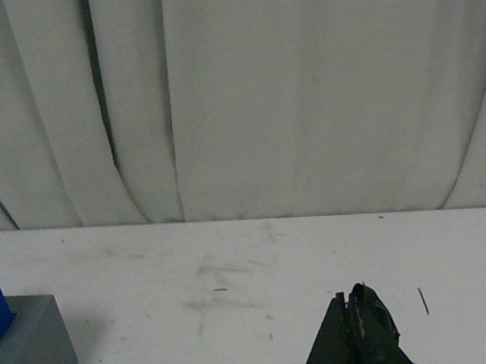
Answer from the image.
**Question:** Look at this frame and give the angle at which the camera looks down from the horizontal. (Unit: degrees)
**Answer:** 28 deg.

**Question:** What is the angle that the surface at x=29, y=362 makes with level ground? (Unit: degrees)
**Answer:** 90 deg.

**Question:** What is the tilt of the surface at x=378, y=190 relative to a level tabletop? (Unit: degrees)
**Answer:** 79 deg.

